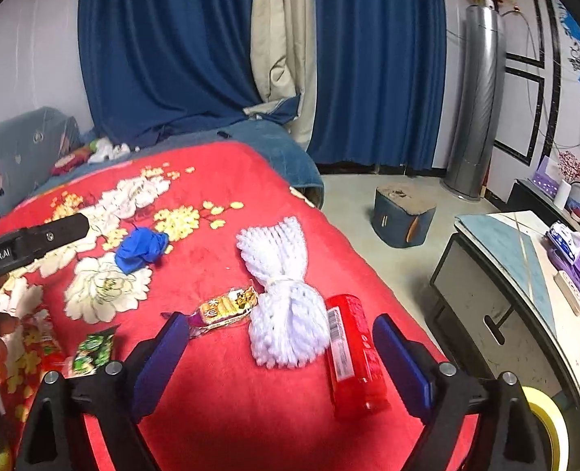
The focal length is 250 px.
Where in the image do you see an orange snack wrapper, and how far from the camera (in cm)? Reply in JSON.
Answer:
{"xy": [226, 306], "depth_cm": 19.5}

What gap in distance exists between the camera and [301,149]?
1.00 m

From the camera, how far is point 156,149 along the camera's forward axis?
3.334ft

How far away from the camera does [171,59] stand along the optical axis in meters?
1.14

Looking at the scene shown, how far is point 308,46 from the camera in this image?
4.099 feet

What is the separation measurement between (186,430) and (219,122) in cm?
148.8

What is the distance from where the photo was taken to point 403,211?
1081 mm

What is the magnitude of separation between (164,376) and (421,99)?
7.097 feet

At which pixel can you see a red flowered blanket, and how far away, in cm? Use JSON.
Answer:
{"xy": [243, 410], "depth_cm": 12.9}

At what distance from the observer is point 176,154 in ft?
1.70

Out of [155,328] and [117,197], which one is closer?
[155,328]

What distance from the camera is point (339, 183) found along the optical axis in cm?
181.6

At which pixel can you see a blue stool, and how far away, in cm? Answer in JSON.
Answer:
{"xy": [403, 221], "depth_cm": 110.8}

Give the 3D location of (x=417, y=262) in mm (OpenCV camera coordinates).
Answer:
(636, 128, 1119)

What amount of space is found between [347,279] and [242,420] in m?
0.15

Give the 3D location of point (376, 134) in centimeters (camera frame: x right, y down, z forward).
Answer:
(67.0, -78.7, 174.2)

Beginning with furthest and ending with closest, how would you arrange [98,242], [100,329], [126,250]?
1. [98,242]
2. [126,250]
3. [100,329]

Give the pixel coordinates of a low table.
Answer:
[527, 267]

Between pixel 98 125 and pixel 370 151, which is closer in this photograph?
pixel 98 125

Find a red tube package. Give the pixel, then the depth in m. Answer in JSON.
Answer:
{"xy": [354, 355], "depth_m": 0.142}

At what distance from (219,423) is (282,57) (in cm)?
164.7

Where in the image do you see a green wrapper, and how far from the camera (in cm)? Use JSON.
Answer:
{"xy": [92, 351], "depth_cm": 13.0}

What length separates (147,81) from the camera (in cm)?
111.5
